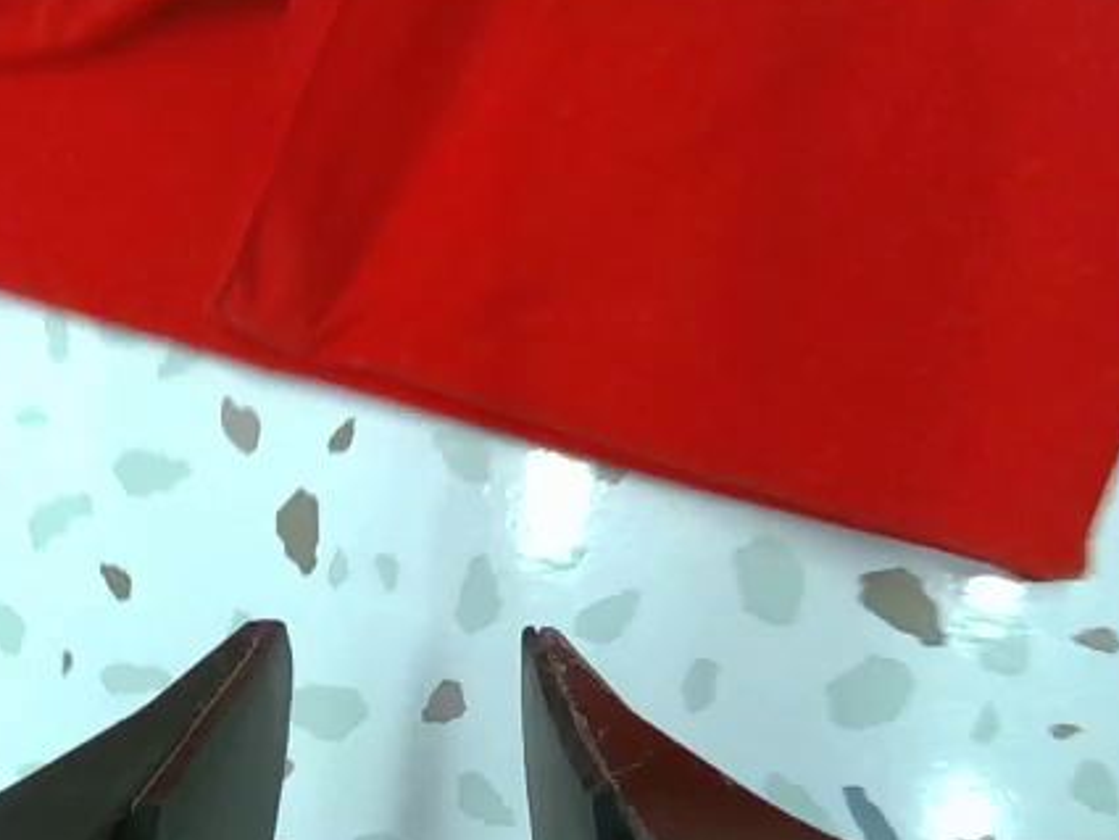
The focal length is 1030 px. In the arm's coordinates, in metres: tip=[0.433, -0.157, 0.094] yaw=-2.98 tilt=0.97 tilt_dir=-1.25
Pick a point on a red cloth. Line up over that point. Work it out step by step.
Red cloth: at (749, 164)
Going straight down, the gripper lands at: (499, 625)
Gap right in the picture ≈ 0.056 m
Gap up in the picture ≈ 0.100 m
Picture right, in the arm's axes = (cos(yaw), sin(yaw)) = (cos(-2.98), sin(-2.98)) = (-0.987, -0.161)
Picture up, in the arm's axes = (-sin(yaw), cos(yaw)) = (0.161, -0.987)
Move = gap right × picture right + gap up × picture up = 0.056 × (-0.987, -0.161) + 0.100 × (0.161, -0.987) = (-0.039, -0.108) m
Goal = tip + move = (0.433, -0.157) + (-0.039, -0.108) = (0.394, -0.265) m
Distance to move = √((-0.039)² + (-0.108)²) = 0.115 m
Lined up before moving (within 0.02 m)? 0.115 ≥ 0.02, so no
